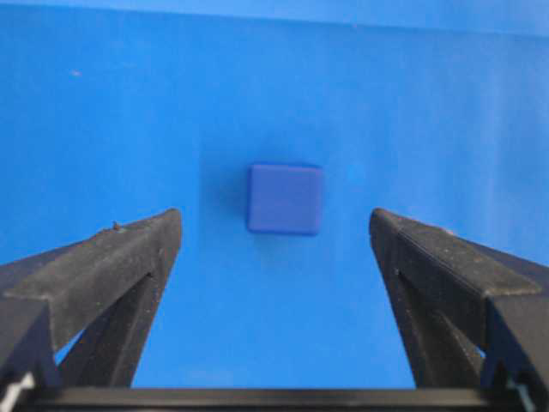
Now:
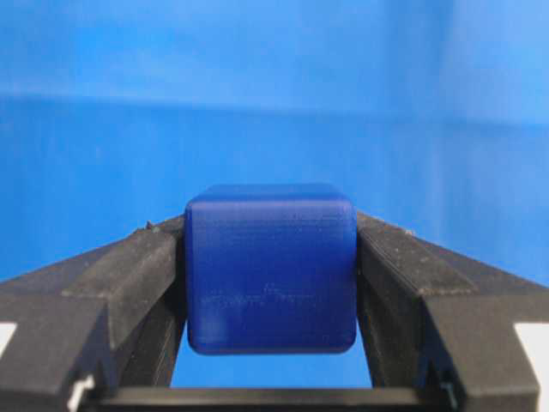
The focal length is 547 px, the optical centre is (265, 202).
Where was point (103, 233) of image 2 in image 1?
[93, 178]
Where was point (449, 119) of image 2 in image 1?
[513, 40]
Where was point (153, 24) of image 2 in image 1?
out of view
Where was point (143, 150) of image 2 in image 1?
[137, 77]
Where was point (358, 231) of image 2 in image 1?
on the gripper
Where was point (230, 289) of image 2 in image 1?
out of view
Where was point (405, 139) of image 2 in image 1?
[458, 64]
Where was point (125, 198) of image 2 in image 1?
[117, 136]
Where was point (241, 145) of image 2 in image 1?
[256, 71]
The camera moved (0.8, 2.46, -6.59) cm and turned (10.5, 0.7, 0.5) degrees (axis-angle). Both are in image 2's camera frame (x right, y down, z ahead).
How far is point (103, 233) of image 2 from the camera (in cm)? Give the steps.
Match in image 1: (93, 178)
Lens distortion: small
Corrected for the turn = (93, 178) rotated by (-10.5, -0.7, -0.5) degrees = (84, 280)
Shift in y = 280 - 233 = 47 px
Pixels from centre = 280 - 202 = 78 px
Depth = (focal length * move down - pixels from centre * move ahead) / shift = (547 * 2.46 - 78 * (-6.59)) / 47 = (1345.62 - (-514.02)) / 47 = 1859.64 / 47 = 39.6 cm
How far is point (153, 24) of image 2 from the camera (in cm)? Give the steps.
Match in image 1: out of view, so can't triangulate
Depth by eye ≈ 41.0 cm
